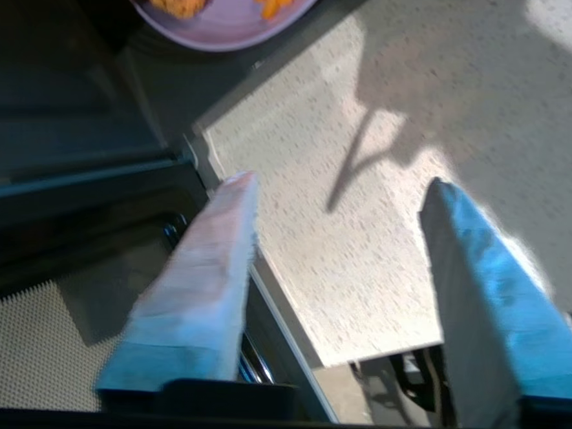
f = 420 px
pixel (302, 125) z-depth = 33.7 cm.
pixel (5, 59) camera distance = 27.6 cm.
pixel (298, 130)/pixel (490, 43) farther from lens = Pixel (298, 130).
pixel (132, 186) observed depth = 31.8 cm.
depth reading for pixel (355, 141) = 31.7 cm.
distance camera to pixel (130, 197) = 31.5 cm.
